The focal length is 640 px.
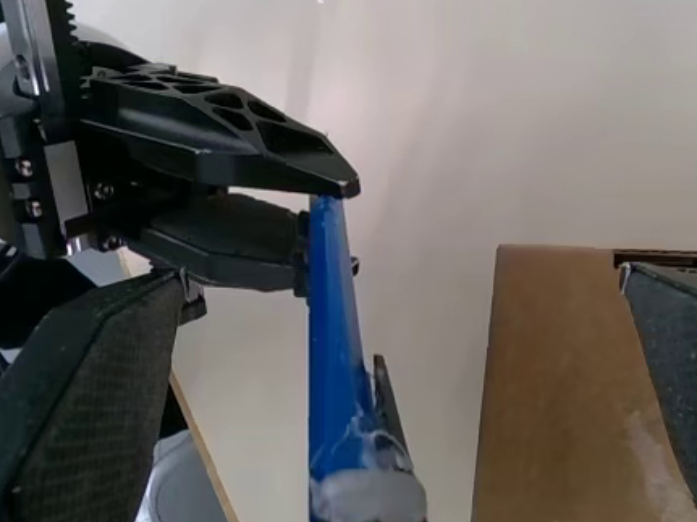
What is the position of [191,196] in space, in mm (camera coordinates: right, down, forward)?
(-41, -17, 169)

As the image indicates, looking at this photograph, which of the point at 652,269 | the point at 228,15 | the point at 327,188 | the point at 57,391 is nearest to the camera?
the point at 57,391

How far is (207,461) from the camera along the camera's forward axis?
27.8 centimetres

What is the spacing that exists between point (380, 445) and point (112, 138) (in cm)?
10.6

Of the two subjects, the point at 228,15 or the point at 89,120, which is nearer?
the point at 89,120

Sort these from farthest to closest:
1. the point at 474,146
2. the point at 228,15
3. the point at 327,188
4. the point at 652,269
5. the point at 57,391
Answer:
the point at 228,15
the point at 474,146
the point at 327,188
the point at 652,269
the point at 57,391

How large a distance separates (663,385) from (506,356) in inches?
2.07

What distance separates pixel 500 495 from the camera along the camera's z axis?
138 mm

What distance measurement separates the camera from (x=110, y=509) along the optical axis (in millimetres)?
73

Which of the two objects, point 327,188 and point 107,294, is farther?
point 327,188

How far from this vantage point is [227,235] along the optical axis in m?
0.151

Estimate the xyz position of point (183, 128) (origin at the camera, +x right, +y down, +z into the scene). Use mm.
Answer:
(-36, -29, 142)

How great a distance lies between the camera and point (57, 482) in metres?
0.062

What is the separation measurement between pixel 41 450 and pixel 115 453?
1.6 cm

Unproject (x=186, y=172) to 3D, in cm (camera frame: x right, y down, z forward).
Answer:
(-3.5, -2.0, 14.2)

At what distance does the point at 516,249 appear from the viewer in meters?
0.143

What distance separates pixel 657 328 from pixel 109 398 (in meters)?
0.074

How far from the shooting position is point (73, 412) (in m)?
0.066

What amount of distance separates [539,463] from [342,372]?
63 mm

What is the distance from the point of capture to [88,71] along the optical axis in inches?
6.05

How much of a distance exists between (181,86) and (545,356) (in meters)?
0.104

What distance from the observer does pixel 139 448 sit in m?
0.082

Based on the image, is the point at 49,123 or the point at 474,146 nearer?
the point at 49,123
